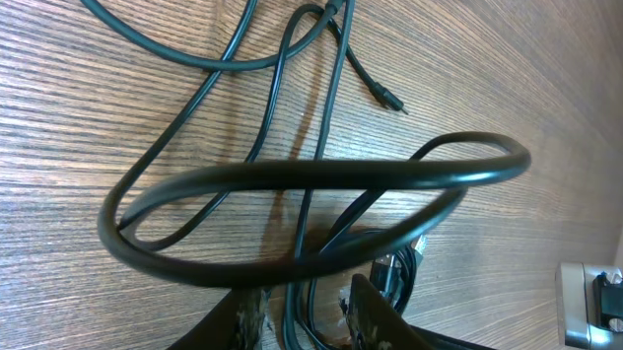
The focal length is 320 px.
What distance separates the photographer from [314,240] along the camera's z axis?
0.176 m

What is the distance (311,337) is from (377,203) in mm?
87

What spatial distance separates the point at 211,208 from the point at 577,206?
545 millimetres

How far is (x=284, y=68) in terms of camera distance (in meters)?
0.149

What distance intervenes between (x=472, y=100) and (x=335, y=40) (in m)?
0.145

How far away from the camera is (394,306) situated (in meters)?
0.219

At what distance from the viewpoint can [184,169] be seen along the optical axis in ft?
0.426

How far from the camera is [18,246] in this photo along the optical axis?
10.2 centimetres

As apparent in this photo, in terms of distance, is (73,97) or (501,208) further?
(501,208)

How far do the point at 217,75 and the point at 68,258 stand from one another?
0.086 m

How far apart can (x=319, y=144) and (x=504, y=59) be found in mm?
210

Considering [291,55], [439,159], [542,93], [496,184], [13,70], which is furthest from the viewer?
[542,93]

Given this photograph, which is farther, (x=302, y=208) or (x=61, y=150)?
(x=302, y=208)

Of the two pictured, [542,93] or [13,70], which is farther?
[542,93]

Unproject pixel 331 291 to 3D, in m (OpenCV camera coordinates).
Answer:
(0.012, 0.069, 0.189)

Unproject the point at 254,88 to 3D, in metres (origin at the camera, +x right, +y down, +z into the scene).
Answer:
(-0.025, -0.039, 0.142)

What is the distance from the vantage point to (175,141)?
0.413ft

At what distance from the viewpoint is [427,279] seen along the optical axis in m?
0.250

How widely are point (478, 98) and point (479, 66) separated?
2.4 cm

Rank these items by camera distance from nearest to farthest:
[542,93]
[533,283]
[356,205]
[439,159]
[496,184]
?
[356,205] → [439,159] → [496,184] → [542,93] → [533,283]

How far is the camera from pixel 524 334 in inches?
16.26

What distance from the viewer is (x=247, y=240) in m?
0.151

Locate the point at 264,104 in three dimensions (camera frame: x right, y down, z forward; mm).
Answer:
(-21, -32, 146)
